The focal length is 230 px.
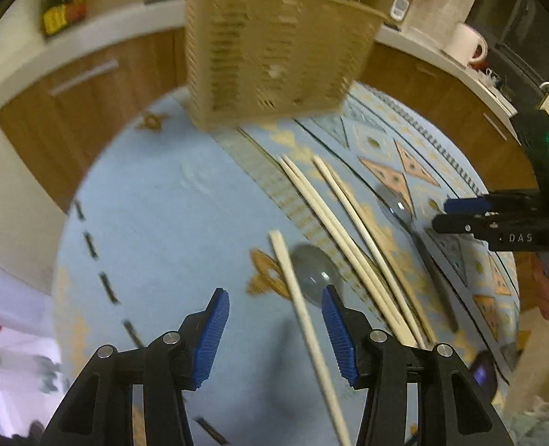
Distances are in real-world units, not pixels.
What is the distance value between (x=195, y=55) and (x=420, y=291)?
0.278m

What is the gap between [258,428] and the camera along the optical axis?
10.7cm

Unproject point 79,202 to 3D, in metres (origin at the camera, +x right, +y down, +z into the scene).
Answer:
(-0.179, -0.022, 0.159)

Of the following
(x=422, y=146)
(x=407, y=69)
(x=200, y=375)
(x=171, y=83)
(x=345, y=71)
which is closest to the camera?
(x=200, y=375)

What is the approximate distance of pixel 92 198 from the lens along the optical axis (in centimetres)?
16.3

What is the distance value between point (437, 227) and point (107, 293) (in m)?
0.287

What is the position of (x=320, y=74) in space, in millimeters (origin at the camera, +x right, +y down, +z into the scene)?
(47, -155, 203)

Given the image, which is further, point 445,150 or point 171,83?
point 171,83

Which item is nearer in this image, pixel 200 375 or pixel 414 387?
pixel 200 375

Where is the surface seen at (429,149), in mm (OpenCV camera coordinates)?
(235, -115, 286)

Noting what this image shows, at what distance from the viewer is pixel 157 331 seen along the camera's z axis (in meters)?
0.129

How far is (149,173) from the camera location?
0.603 ft

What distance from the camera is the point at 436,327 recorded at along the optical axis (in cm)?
15.9

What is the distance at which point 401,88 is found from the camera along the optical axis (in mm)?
651

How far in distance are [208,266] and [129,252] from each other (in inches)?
2.53

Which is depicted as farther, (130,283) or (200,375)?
(130,283)

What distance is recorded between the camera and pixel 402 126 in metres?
0.296

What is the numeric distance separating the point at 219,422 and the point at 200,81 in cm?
26.0

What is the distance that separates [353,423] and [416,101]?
3.428 feet

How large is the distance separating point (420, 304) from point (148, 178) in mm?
265

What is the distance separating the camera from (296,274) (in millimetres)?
164

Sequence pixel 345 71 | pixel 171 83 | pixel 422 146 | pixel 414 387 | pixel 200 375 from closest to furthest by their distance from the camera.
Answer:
1. pixel 200 375
2. pixel 414 387
3. pixel 345 71
4. pixel 422 146
5. pixel 171 83

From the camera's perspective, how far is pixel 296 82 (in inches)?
8.02
